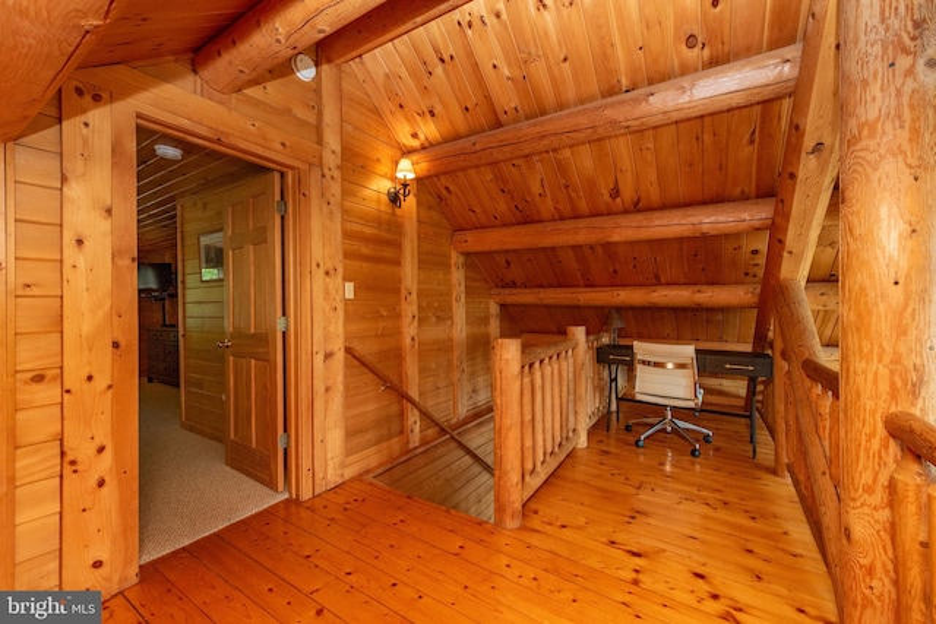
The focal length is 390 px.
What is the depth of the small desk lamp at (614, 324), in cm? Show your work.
Opposite edges: (616, 309), (613, 343)
True size: about 36.8 cm
Apparent size = sqrt((616 - 613)^2 + (343 - 309)^2) = 34 px
Distance = focal length * true size / apparent size = 390 * 36.8 / 34 = 422.1 cm
